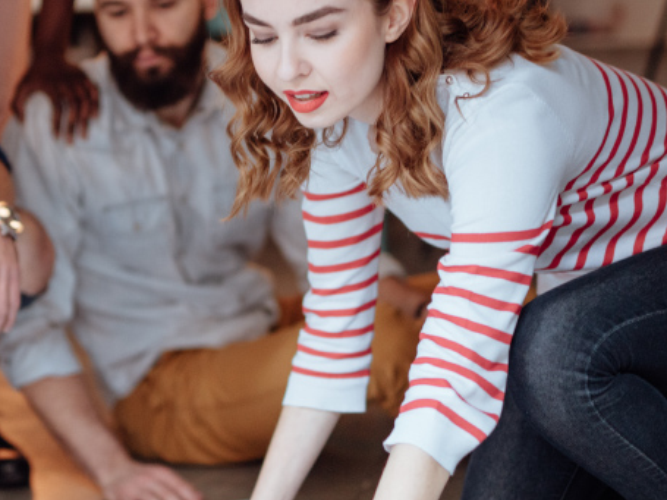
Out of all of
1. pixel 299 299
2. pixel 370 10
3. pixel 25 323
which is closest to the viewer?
pixel 370 10

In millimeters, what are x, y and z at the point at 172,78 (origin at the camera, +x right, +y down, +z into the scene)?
(-267, -285, 2228)

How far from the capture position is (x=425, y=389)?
1.22m

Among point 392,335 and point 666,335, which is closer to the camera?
point 666,335

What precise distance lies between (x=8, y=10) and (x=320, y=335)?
3.99 feet

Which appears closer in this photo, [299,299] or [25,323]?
[25,323]

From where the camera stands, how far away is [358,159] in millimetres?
1469

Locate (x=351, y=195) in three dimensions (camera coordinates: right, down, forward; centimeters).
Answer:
(2, -6, 150)

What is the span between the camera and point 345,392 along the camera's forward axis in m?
1.50

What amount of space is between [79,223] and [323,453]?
59cm

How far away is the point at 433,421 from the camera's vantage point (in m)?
1.20

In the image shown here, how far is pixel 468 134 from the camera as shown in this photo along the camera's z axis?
130 cm

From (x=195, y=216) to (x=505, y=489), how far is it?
92 cm

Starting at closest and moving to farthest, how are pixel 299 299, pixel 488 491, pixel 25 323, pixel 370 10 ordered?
pixel 370 10, pixel 488 491, pixel 25 323, pixel 299 299

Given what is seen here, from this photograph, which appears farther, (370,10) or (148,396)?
(148,396)

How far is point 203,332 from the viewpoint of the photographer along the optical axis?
2.33 metres

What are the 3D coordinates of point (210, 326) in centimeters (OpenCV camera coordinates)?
(-21, 13, 234)

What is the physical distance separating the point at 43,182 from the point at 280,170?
2.85ft

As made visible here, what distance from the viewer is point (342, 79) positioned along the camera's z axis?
1.31 m

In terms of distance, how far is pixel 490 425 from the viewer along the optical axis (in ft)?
4.05

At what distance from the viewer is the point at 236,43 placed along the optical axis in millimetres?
1419

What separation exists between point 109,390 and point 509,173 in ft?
4.18

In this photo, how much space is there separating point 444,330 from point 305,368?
309 mm
